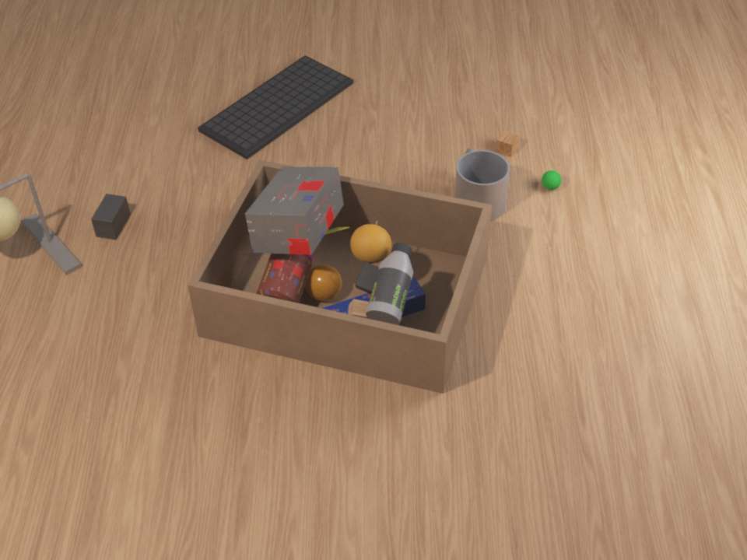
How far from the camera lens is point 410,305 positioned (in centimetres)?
171.6

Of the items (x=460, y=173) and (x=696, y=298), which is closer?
(x=696, y=298)

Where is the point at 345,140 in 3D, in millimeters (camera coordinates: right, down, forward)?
(-52, -263, 2038)

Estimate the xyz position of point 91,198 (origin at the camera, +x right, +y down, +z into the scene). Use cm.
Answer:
(-50.5, -14.6, 193.5)

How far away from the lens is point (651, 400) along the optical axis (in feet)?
5.295

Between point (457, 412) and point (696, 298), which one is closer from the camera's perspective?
point (457, 412)

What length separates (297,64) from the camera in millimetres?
2175

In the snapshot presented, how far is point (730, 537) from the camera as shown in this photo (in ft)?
4.778

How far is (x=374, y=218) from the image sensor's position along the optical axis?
5.972 feet

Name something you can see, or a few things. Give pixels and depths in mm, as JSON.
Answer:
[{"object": "jar", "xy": [285, 276], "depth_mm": 1674}, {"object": "block", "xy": [507, 144], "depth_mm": 1980}]

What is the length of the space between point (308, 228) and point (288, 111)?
0.521m

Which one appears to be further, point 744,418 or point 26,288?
point 26,288

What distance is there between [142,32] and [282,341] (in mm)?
956

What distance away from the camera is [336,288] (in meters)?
1.725

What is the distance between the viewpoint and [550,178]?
1.910 metres

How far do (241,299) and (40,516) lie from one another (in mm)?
415

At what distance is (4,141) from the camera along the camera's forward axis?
2.047 m

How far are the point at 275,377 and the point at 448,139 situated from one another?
63.4cm
